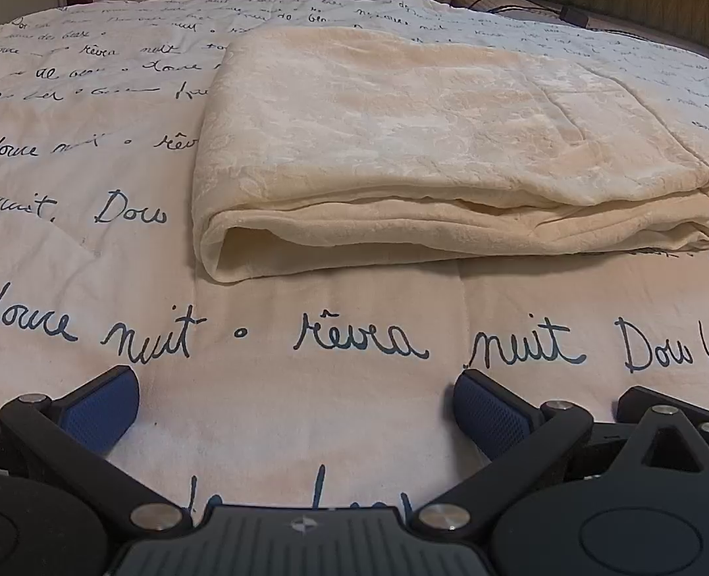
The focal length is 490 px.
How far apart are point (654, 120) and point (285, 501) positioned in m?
0.287

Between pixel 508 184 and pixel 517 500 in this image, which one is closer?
pixel 517 500

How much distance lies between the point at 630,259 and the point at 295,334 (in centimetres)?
16.4

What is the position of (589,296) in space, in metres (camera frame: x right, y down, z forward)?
(0.099, 0.005, 0.189)

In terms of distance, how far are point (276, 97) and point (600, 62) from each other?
1.577 ft

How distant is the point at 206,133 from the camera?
0.686ft

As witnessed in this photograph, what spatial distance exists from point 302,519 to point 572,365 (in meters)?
0.130

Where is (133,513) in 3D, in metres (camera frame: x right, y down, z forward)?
(-0.031, 0.033, 0.060)

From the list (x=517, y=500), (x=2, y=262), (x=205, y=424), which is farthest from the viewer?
(x=2, y=262)

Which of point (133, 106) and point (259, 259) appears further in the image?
point (133, 106)

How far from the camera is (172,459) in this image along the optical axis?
0.395ft

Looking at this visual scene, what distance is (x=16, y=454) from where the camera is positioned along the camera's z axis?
75mm

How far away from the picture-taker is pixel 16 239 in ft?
0.578

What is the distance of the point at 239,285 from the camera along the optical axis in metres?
0.176

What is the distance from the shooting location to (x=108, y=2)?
22.21 inches

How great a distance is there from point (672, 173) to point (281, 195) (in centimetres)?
19.9

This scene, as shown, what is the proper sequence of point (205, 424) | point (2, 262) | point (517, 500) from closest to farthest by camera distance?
1. point (517, 500)
2. point (205, 424)
3. point (2, 262)

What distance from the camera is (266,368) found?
0.489ft

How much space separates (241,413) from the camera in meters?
0.135

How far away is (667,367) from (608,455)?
105 mm

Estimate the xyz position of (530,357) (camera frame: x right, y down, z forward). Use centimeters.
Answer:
(6.2, 2.4, 16.3)

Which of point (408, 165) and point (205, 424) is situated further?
point (408, 165)

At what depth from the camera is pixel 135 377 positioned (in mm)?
128
